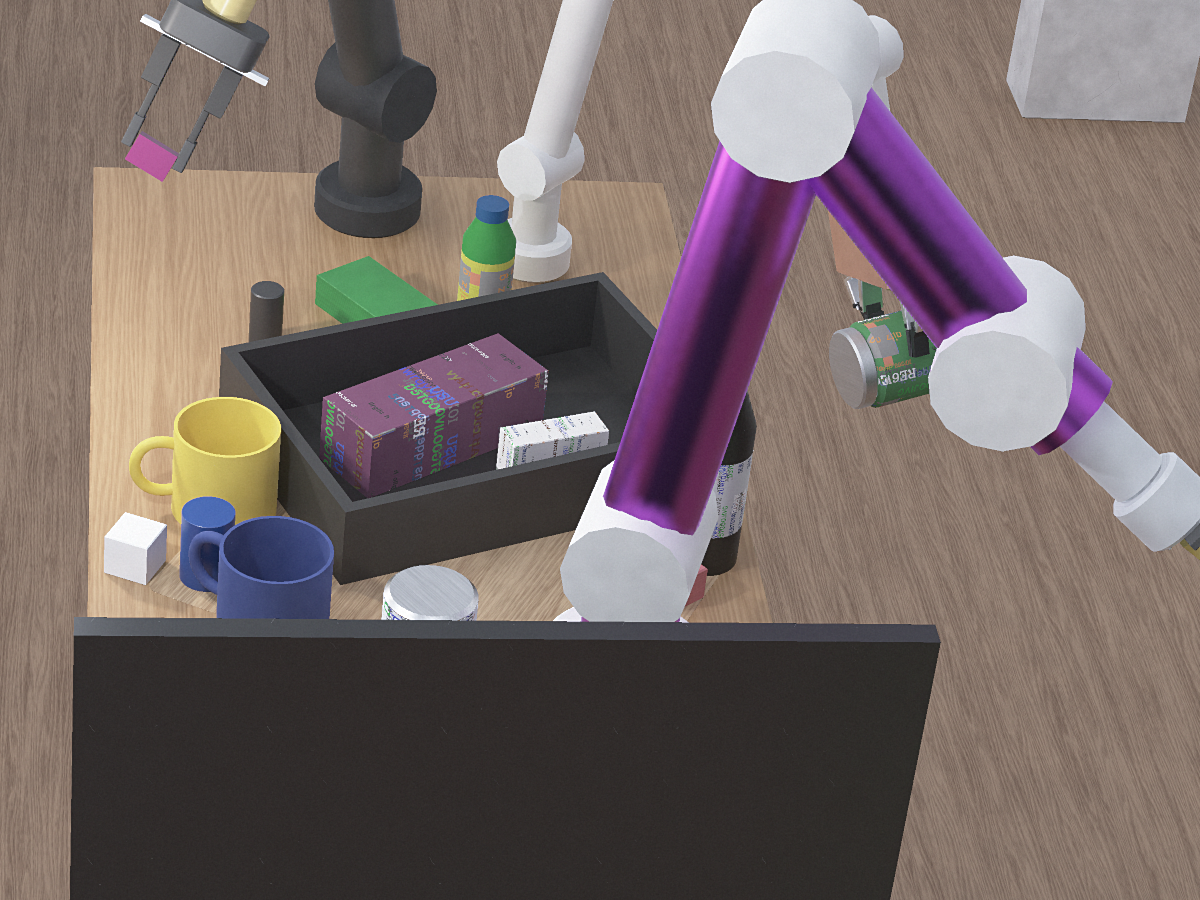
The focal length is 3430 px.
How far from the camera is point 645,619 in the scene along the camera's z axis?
8.770 feet

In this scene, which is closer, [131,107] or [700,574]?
[700,574]

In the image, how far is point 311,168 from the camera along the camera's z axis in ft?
17.309

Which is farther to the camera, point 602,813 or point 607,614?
point 607,614

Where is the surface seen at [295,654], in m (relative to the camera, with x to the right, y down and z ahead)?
(-0.204, 0.137, 2.295)

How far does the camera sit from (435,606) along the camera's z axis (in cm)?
265.7

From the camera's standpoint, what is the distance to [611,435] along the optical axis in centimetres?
306.5

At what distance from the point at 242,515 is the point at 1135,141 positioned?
119.17 inches

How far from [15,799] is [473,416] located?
49.50 inches

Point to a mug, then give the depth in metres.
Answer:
(219, 457), 2.839 metres

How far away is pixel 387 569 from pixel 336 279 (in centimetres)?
41.0

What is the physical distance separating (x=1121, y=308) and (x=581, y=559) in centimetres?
265.7

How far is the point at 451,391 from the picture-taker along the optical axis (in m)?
2.979

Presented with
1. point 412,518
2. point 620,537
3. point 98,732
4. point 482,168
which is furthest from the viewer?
point 482,168

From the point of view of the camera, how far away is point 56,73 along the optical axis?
5.441 meters

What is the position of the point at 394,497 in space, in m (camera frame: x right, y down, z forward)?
(-0.170, 0.039, 2.831)

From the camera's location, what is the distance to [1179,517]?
100.27 inches

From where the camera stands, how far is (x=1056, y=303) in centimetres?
253.1

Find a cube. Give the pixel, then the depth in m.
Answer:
(135, 548), 2.805 m
